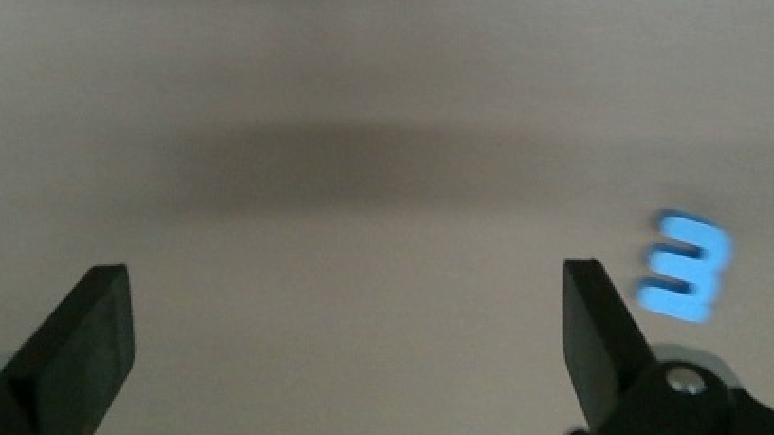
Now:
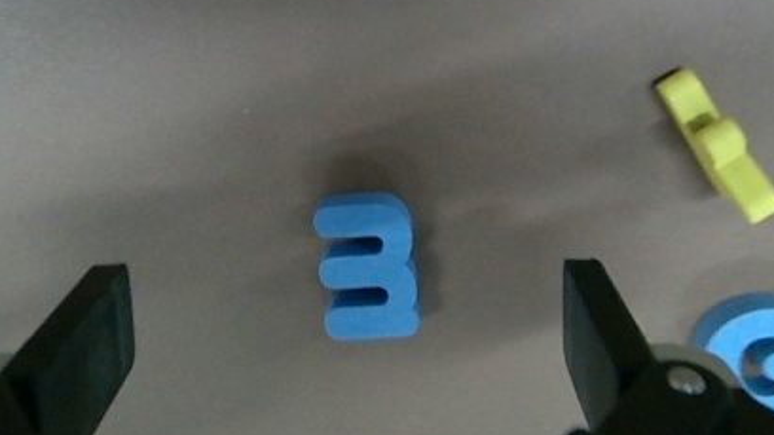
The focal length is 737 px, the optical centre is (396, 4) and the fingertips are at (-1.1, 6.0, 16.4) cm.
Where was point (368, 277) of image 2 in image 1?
[684, 273]
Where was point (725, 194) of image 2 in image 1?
out of view
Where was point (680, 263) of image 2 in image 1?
out of view
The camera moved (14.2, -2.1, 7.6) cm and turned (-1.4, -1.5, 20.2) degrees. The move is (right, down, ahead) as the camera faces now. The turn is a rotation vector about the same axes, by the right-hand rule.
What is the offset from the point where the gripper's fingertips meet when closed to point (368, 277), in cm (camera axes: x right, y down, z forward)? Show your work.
In image 1: (684, 273)
Lens distortion: small
Corrected for the turn = (684, 273) rotated by (1.4, 1.5, -20.2) degrees = (777, 137)
Parallax in x = 777 - 368 = 409 px
Pixels from centre = 777 - 396 = 381 px
Depth = (focal length * move right - pixels from centre * move ahead) / parallax = (737 * 14.2 - 381 * 7.6) / 409 = (10465.4 - 2895.6) / 409 = 7569.8 / 409 = 18.5 cm
Right of the camera = (x - centre x) * depth / focal length = (368 - 396) * 18.5 / 737 = -0.7 cm
Down from the camera = (y - centre y) * depth / focal length = (277 - 4) * 18.5 / 737 = 6.9 cm
From the fingertips = (right, down, depth) - fingertips = (-0.7, 6.9, 18.5) - (-1.1, 6.0, 16.4) = (0.4, 0.9, 2.1) cm
If I closed now, would that point be between the fingertips? no
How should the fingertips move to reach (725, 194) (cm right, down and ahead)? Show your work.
In image 1: out of view, so can't triangulate
Depth ≈ 17.0 cm
Right of the camera = (x - centre x) * depth / focal length = (725 - 396) * 17.0 / 737 = 7.6 cm
Down from the camera = (y - centre y) * depth / focal length = (194 - 4) * 17.0 / 737 = 4.4 cm
From the fingertips = (right, down, depth) - fingertips = (7.6, 4.4, 17.0) - (-1.1, 6.0, 16.4) = (8.7, -1.6, 0.6) cm
If I closed now, would that point be between the fingertips? no
